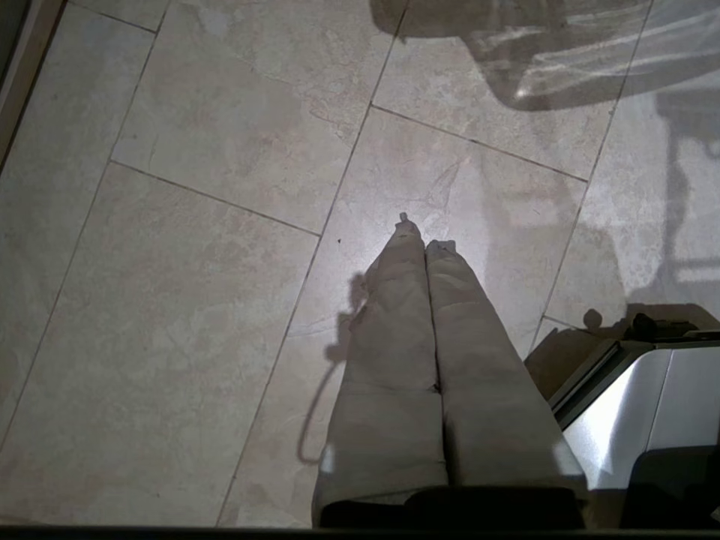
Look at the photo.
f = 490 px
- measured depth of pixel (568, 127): 70 centimeters.
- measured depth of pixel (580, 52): 70 centimeters.
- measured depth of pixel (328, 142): 72 centimeters.
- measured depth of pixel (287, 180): 72 centimeters.
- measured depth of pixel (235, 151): 73 centimeters.
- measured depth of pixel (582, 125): 70 centimeters.
